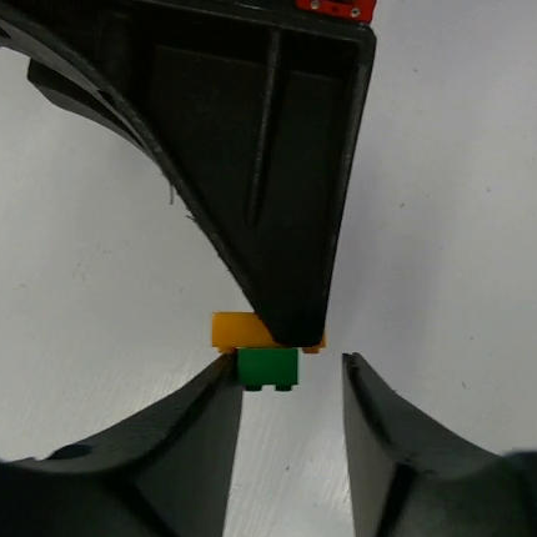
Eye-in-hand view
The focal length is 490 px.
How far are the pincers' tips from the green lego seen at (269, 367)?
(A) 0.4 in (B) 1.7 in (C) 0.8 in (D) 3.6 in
(A) 0.4 in
